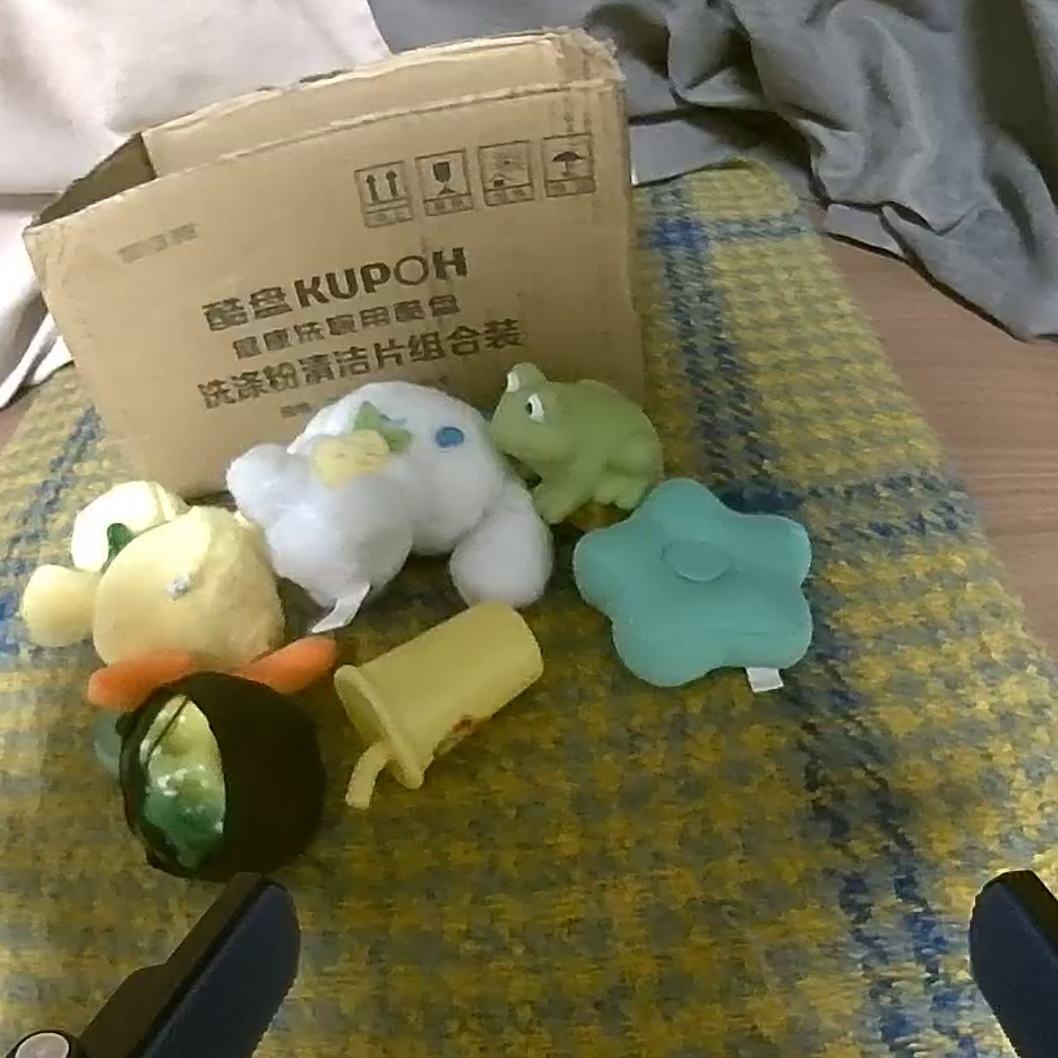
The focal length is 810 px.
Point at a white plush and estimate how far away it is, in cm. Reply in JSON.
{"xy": [374, 486], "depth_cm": 24.8}
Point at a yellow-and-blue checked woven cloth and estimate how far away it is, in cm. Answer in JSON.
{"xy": [631, 1052], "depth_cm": 19.1}
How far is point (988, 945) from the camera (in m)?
0.098
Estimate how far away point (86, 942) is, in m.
0.210
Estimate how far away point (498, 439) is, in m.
0.269
